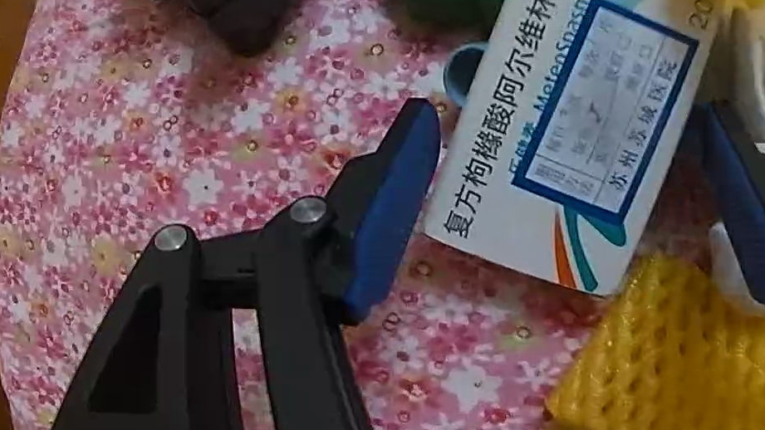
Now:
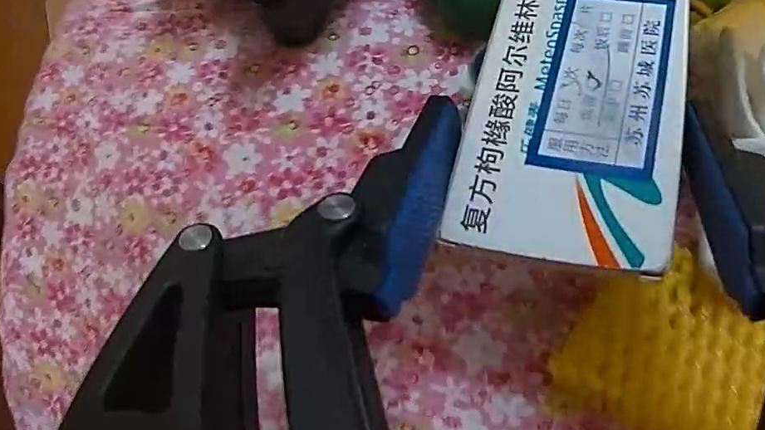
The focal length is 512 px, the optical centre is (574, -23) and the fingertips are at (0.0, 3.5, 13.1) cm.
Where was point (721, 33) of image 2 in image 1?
[731, 16]
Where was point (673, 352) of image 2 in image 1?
[685, 381]
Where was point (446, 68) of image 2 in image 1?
[415, 68]
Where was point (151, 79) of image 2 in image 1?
[109, 104]
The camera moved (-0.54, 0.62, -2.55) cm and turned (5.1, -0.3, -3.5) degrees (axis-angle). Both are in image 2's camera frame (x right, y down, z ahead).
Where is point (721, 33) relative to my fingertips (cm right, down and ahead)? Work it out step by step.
In image 1: (731, 16)
Lens distortion: small
Without the rotation = (731, 16) rotated by (-5.1, 0.3, 3.5) degrees = (732, 72)
Parallax in y = 72 − 33 = 39 px
Pixels from centre = 72 − (-23) = 95 px
Depth = (focal length × move down − pixels from centre × move ahead) ÷ parallax = (512 × 0.62 − 95 × (-2.55)) ÷ 39 = (317.44 − (-242.25)) ÷ 39 = 559.69 ÷ 39 = 14.4 cm
Right of the camera = (x − centre x) × depth ÷ focal length = (721 − 574) × 14.4 ÷ 512 = 4.1 cm
Down from the camera = (y − centre y) × depth ÷ focal length = (33 − (-23)) × 14.4 ÷ 512 = 1.6 cm
Offset = (right, down, depth) − fingertips = (4.1, 1.6, 14.4) − (0.0, 3.5, 13.1) = (4.1, -1.9, 1.3) cm
Between the fingers? no
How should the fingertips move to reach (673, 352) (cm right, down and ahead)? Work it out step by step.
In image 1: (685, 381)
Lens distortion: too large to triangulate
Depth by eye ≈ 10.7 cm
Right of the camera ≈ 2.6 cm
Down from the camera ≈ 9.9 cm
Offset = (right, down, depth) − fingertips = (2.6, 9.9, 10.7) − (0.0, 3.5, 13.1) = (2.6, 6.4, -2.4) cm
Between the fingers? no
